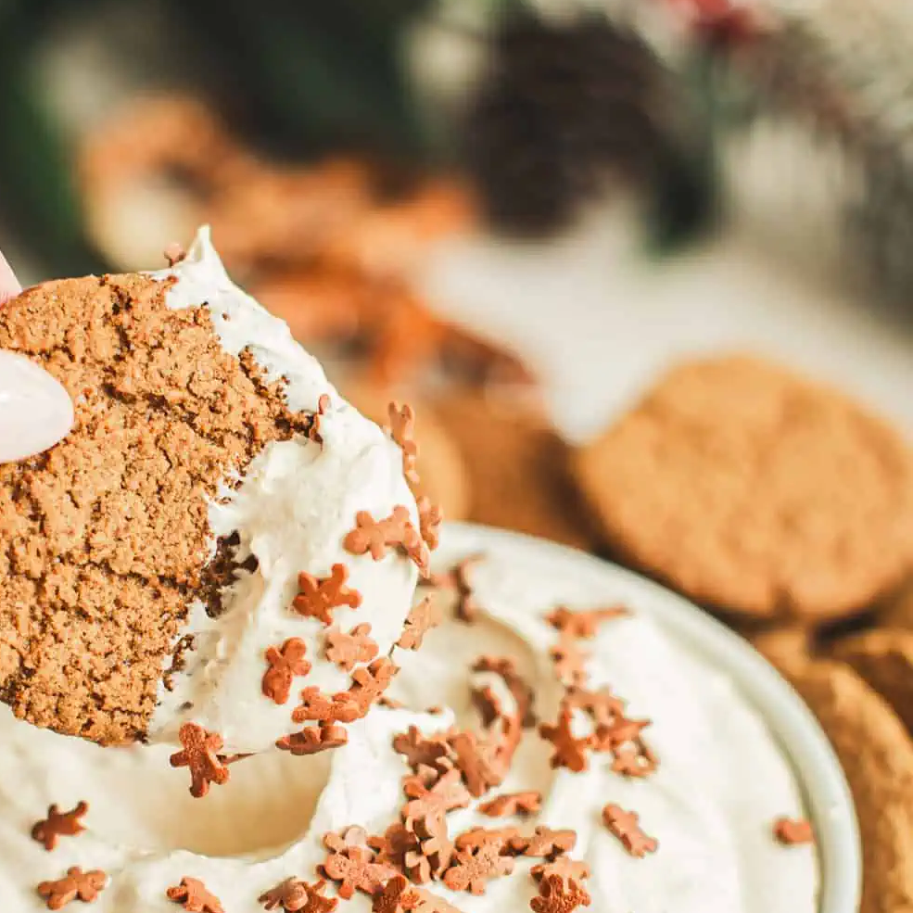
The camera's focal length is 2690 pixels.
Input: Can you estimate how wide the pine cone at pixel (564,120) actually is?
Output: 3.9 cm
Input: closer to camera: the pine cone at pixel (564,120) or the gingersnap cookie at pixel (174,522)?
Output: The gingersnap cookie
